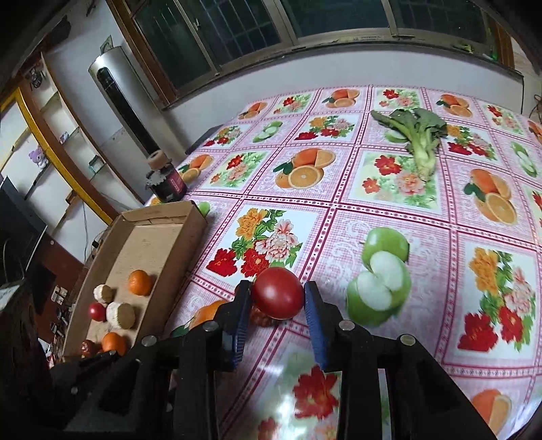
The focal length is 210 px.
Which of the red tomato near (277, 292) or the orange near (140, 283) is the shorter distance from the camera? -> red tomato
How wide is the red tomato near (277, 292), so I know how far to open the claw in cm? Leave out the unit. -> 2.9
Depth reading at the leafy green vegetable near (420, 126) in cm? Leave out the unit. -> 21.0
